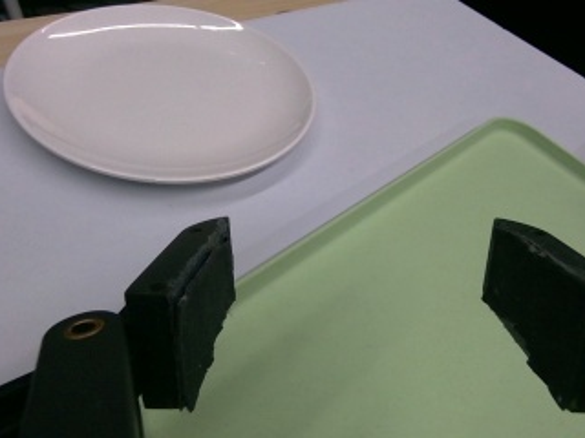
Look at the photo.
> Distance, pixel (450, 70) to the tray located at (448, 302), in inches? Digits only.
11.4
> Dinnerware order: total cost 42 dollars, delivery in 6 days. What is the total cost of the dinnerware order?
42 dollars.
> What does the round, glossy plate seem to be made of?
Glazed ceramic or a similar glossy material.
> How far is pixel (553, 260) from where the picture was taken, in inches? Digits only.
2.9
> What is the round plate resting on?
The round plate is resting on a white surface.
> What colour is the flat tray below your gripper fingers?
The tray is light green.
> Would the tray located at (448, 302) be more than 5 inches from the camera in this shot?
Yes.
